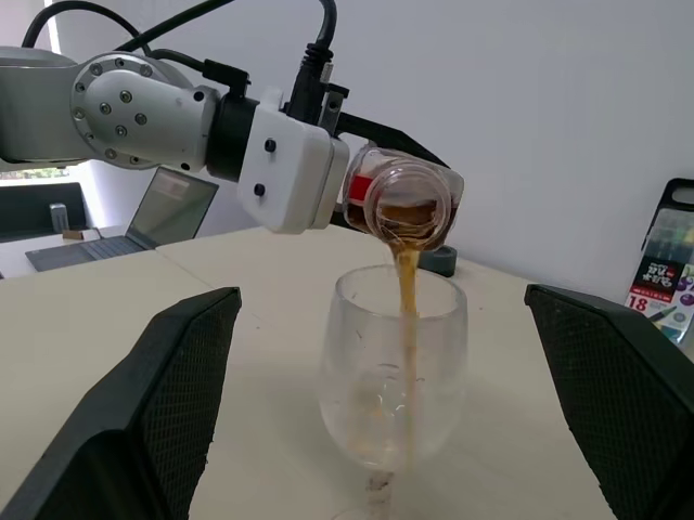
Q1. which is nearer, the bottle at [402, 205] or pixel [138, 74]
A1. The bottle at [402, 205].

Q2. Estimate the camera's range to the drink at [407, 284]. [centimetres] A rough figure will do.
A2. Roughly 18 centimetres from the viewpoint.

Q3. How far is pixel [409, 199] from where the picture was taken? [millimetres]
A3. Looks like 175 millimetres.

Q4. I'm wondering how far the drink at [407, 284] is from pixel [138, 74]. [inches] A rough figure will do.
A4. Roughly 7 inches.

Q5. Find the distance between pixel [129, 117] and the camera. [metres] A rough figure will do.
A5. 0.21 metres from the camera.

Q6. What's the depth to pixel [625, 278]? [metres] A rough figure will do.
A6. It's 0.58 metres away.

